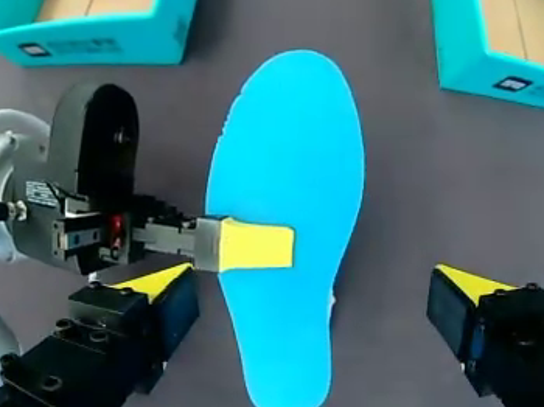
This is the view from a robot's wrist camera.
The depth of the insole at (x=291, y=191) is 7 in.
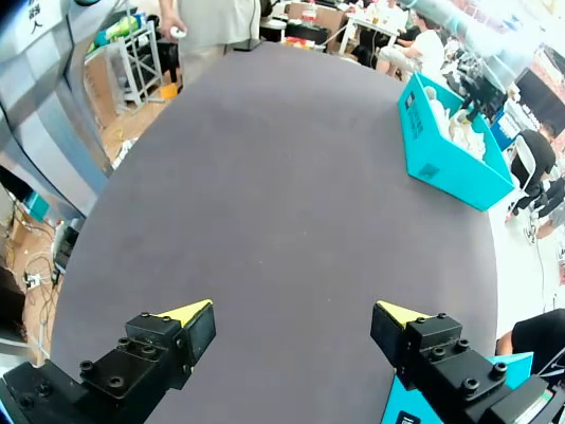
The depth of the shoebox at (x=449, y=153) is 14 in.
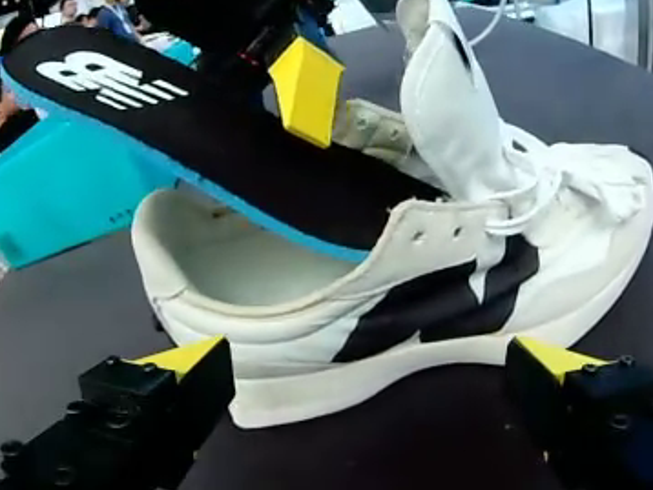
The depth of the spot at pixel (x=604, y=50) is 53 in.
